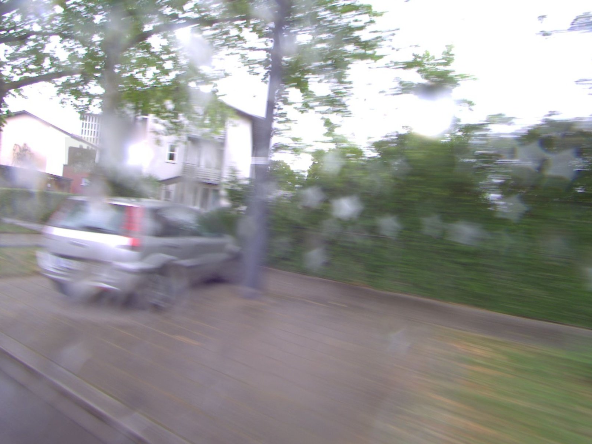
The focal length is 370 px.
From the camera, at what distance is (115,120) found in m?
9.15

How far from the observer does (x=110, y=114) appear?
898 cm

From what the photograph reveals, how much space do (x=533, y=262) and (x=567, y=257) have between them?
0.56 meters

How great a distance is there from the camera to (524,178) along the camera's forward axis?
7.77 m

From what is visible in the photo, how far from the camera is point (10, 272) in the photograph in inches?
248

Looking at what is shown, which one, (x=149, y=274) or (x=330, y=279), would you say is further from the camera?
(x=330, y=279)

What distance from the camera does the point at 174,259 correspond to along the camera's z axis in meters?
5.43

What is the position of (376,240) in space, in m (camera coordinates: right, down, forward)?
(2.00, 0.44, 9.10)

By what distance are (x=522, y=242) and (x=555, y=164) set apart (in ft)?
5.23

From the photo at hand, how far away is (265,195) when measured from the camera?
6.29 meters

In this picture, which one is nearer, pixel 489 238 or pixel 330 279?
pixel 489 238

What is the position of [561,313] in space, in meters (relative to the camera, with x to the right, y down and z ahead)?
(5.07, 1.69, 7.04)

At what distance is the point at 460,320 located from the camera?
6.46 m

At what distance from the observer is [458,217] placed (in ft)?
27.1

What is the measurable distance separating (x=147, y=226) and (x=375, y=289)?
571cm

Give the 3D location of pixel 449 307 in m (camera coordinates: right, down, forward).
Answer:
(3.18, 1.71, 7.60)

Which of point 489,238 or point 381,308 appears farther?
point 489,238

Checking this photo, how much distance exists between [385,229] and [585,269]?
393cm

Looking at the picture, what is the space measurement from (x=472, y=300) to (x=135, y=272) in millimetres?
6727

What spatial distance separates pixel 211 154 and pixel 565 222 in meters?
23.5

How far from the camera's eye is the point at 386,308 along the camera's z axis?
6810mm

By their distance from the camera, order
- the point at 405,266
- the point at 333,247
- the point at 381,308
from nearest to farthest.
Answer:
the point at 381,308 → the point at 405,266 → the point at 333,247

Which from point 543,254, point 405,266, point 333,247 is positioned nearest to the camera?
point 543,254
